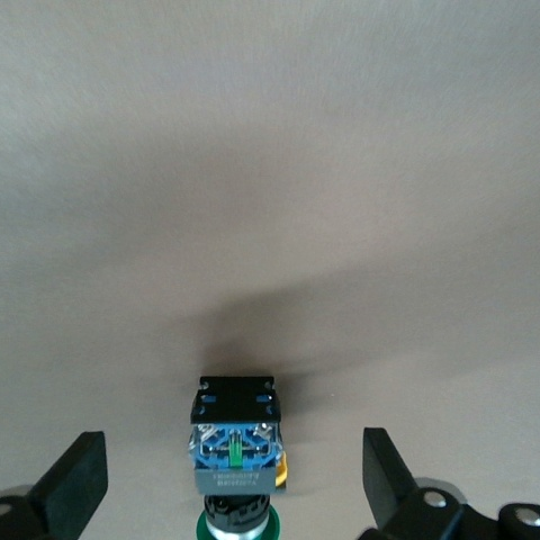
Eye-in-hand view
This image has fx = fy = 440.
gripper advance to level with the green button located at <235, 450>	0.7 centimetres.
